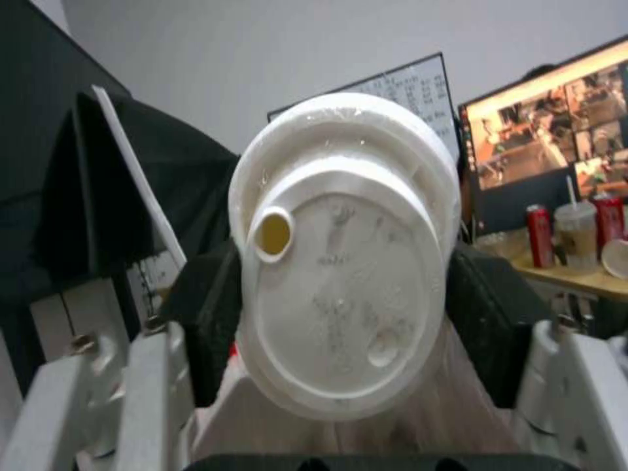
* **greater camera distance (point [582, 21], point [595, 117]):** Point [582, 21].
* **line length point [123, 334] to point [161, 24]:** 1.88 meters.
* **point [610, 178] z-depth:** 0.92 meters.
* **z offset point [161, 24] from point [123, 334]:** 1.13 meters.
* **point [415, 23] depth value:** 2.52 meters.
* **point [374, 23] z-depth:** 2.49 meters.
